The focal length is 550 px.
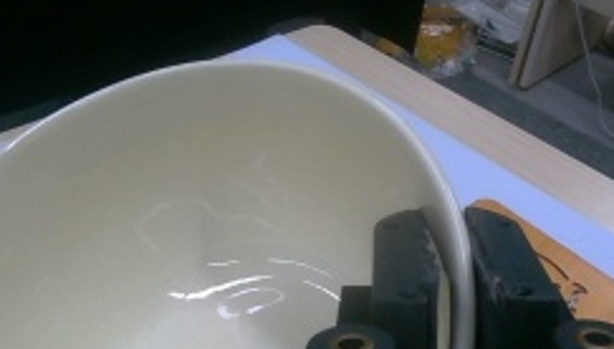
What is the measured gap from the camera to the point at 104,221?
6.92 inches

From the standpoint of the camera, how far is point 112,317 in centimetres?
17.6

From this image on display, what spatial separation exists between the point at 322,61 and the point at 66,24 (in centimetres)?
77.0

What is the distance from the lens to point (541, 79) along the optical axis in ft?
5.96

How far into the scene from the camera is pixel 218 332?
17.7 cm

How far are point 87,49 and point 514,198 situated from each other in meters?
1.02

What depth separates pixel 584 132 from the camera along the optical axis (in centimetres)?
159.2

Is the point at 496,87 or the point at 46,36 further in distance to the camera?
the point at 496,87

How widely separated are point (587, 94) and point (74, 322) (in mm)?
1912

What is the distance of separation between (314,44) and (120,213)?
471mm

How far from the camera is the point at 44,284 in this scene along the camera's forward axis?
168mm

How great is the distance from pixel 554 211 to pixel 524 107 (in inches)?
55.82

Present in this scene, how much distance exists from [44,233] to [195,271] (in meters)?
0.04

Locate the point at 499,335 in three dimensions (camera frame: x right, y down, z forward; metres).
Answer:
(0.026, 0.022, 0.071)

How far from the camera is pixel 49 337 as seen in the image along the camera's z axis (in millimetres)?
165

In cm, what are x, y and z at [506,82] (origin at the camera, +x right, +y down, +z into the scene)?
(67.3, -31.2, 179.8)

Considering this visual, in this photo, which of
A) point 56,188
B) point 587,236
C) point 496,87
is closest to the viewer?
point 56,188

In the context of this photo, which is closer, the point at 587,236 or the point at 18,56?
the point at 587,236

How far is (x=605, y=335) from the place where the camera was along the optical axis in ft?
0.21

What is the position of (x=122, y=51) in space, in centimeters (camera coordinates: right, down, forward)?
(-37.9, -25.4, 124.2)

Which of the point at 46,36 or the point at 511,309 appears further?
the point at 46,36

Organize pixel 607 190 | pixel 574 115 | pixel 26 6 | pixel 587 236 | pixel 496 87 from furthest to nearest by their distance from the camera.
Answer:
pixel 496 87
pixel 574 115
pixel 26 6
pixel 607 190
pixel 587 236

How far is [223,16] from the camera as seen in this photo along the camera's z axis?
4.516 feet
